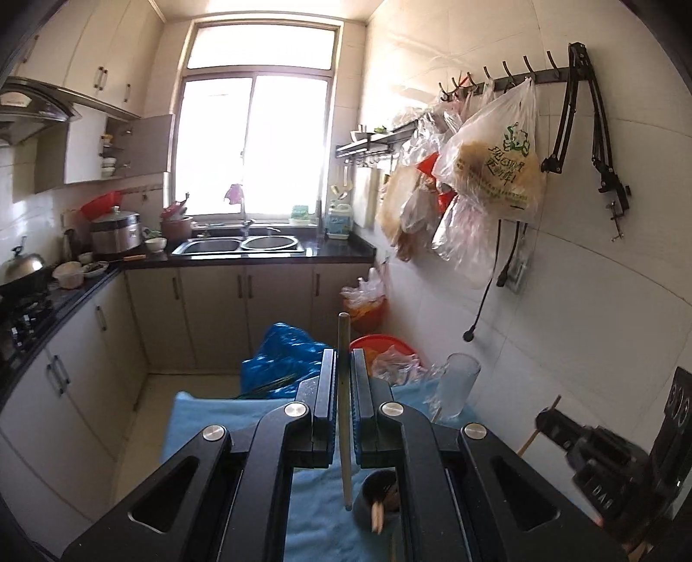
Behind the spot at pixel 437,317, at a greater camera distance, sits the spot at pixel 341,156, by 0.67 m.
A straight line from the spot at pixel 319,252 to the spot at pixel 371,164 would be 0.60 m long.
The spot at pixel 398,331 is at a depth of 1.22 m.
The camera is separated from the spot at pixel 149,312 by 1.22 m.
